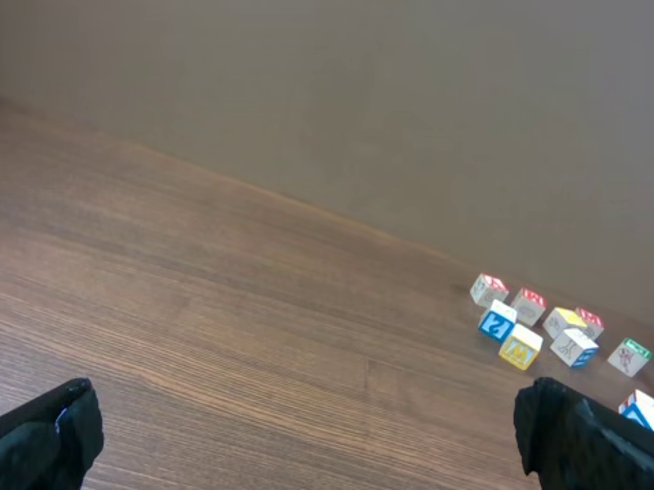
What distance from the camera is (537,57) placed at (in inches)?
20.64

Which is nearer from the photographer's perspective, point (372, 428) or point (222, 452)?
point (222, 452)

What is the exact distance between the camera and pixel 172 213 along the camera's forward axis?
1.605 ft

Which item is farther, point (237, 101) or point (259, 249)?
point (237, 101)

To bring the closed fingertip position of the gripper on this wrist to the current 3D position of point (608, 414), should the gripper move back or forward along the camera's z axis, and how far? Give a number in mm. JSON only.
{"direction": "back", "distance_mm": 21}

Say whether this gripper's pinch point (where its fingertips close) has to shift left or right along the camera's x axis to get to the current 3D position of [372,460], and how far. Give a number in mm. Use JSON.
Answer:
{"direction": "right", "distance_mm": 34}

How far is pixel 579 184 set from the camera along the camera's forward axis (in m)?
0.592

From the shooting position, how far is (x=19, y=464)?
0.234ft

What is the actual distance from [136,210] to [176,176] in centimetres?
11.5

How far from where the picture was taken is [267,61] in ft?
1.809

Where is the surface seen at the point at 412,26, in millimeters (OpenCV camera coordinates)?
(100, -256, 519)

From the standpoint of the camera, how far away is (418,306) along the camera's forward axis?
0.497 meters

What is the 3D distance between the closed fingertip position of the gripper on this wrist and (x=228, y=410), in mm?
223

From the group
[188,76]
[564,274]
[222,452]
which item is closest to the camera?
[222,452]

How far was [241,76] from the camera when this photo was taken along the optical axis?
0.563m

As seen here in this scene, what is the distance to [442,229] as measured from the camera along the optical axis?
0.640 meters

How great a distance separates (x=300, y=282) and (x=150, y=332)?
0.169m

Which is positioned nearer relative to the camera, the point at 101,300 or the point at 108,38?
the point at 101,300

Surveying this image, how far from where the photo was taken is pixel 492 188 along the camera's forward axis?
0.605 metres

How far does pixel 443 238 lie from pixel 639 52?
316 mm

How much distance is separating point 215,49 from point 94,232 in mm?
283

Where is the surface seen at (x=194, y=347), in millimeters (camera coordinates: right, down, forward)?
(-100, 78, 331)

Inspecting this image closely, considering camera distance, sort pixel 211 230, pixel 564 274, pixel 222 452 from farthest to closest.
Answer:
pixel 564 274
pixel 211 230
pixel 222 452

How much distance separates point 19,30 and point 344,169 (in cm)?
45.6

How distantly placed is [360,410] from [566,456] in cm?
26.8

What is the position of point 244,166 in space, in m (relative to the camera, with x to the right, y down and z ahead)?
(-0.116, -0.110, 0.619)

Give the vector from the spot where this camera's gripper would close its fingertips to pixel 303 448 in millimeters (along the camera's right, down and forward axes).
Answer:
(-13, 100, 195)
